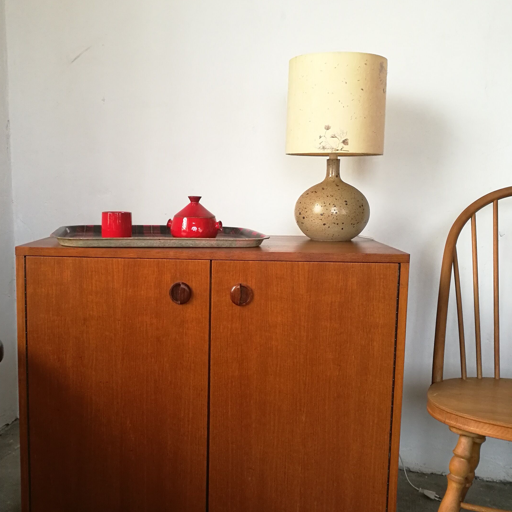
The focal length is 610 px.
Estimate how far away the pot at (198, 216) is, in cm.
155.7
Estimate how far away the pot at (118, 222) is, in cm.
151.2
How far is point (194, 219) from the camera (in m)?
1.502
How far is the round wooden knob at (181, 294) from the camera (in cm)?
135.6
